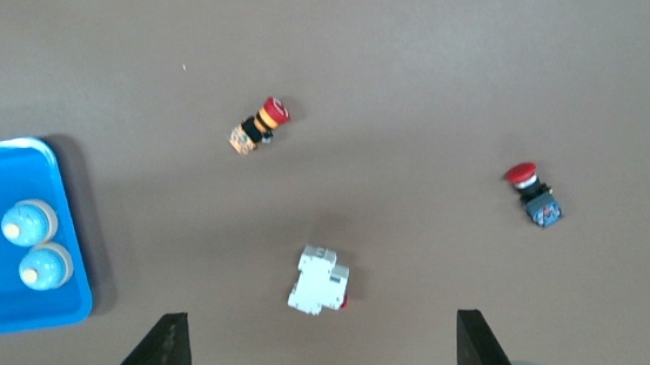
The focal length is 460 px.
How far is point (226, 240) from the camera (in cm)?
62.2
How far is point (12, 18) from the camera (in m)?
0.60
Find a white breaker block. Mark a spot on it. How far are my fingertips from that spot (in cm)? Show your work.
Where the fingertips would meet: at (323, 319), depth: about 16.4 cm
White breaker block: at (317, 283), depth: about 58.6 cm
Ahead = object depth - fingertip depth = 58.6 - 16.4 = 42.2 cm
Right of the fingertips: about -3.4 cm
Down from the fingertips: about 10.7 cm
Distance = sqrt(ahead^2 + right^2 + down^2) = sqrt(42.2^2 + (-3.4)^2 + 10.7^2) = 43.7 cm
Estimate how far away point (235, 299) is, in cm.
63.5
